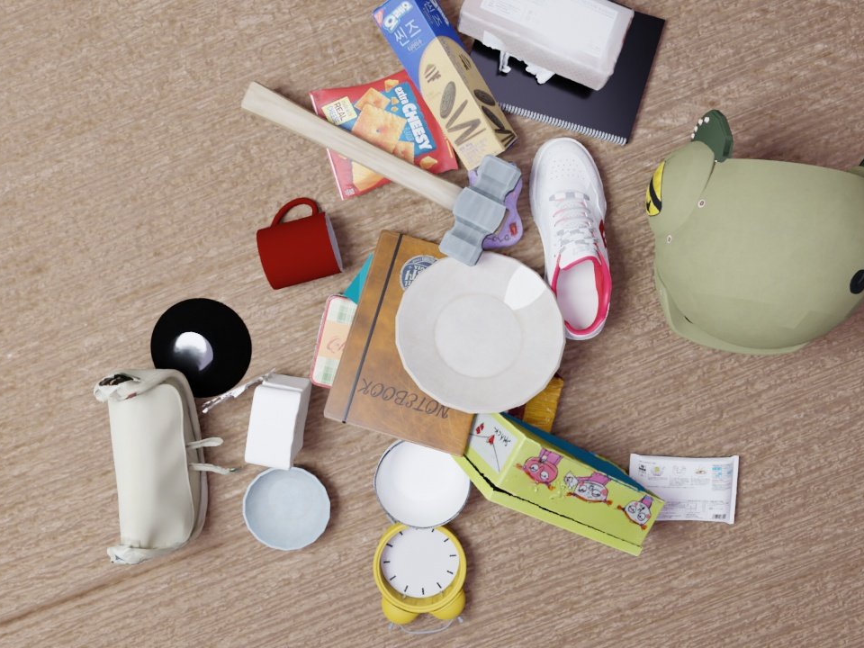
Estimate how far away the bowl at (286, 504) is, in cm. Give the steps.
Endpoints: (242, 509), (330, 509)
Actual size ~ 10.9 cm
Size in pixels = 330 - 242 = 88 px
Focal length ~ 830 px
Distance from the camera = focal length * actual size / size in pixels = 830 * 10.9 / 88 = 102.8 cm
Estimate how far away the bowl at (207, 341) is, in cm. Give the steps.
Endpoints: (150, 348), (252, 348)
Actual size ~ 12.1 cm
Size in pixels = 252 - 150 = 102 px
Distance from the camera = focal length * actual size / size in pixels = 830 * 12.1 / 102 = 98.5 cm
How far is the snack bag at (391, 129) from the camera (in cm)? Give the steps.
Endpoints: (327, 152), (438, 123)
Actual size ~ 13.3 cm
Size in pixels = sqrt((438 - 327)**2 + (152 - 123)**2) = 115 px
Distance from the camera = focal length * actual size / size in pixels = 830 * 13.3 / 115 = 96.0 cm
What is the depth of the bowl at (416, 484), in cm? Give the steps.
Endpoints: (373, 484), (470, 484)
Actual size ~ 11.8 cm
Size in pixels = 470 - 373 = 97 px
Distance from the camera = focal length * actual size / size in pixels = 830 * 11.8 / 97 = 101.0 cm
